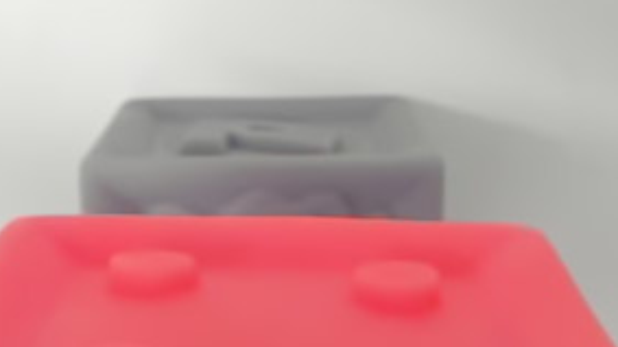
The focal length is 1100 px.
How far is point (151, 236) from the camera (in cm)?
10.0
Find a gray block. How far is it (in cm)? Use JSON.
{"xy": [324, 156], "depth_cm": 16.7}
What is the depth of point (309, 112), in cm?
21.2
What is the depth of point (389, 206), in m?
0.166
